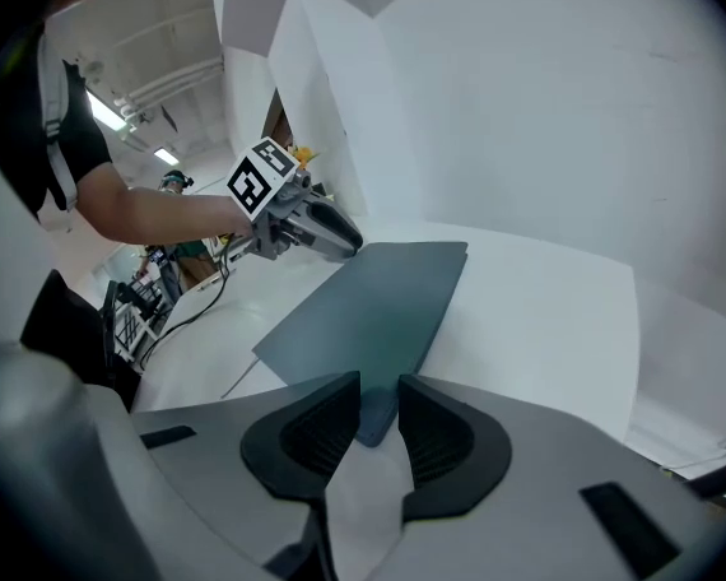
camera to the notebook at pixel (372, 308) distance pls
Report lengths in centimetres. Reply in plain English.
The distance between the lens and the notebook at pixel (372, 308) is 16.1 centimetres.

Could you estimate how far point (510, 162) is from the camera in centimetres? Reply in plain English.
The camera is separated from point (510, 162) by 17.1 centimetres.

Give me the difference in range between point (384, 221) and point (436, 367), the first being farther. Report lengths in centimetres. Reply in plain English.
The depth gap between point (436, 367) and the farther point (384, 221) is 28.6 centimetres.

